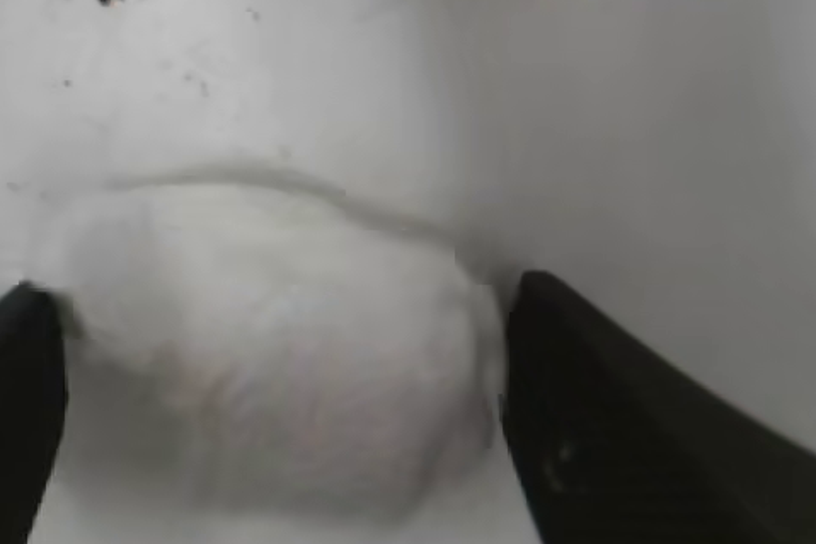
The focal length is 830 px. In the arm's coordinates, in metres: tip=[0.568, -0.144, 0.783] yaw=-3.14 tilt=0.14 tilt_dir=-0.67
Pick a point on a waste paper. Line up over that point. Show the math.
Waste paper: pixel (283, 347)
Spot straight below the gripper: (286, 347)
Error right in the picture ≈ 0.001 m
Error up in the picture ≈ 0.006 m
Picture right, in the arm's axes = (cos(yaw), sin(yaw)) = (cos(-3.14), sin(-3.14)) = (-1.000, -0.002)
Picture up, in the arm's axes = (-sin(yaw), cos(yaw)) = (0.002, -1.000)
Move = error right · picture right + error up · picture up = 0.001 · (-1.000, -0.002) + 0.006 · (0.002, -1.000) = (-0.001, -0.006) m
Target = tip + move = (0.568, -0.144) + (-0.001, -0.006) = (0.567, -0.150) m
Distance to move = √((-0.001)² + (-0.006)²) = 0.006 m
Lined up before moving (within 0.02 m)? 0.006 < 0.02, so yes
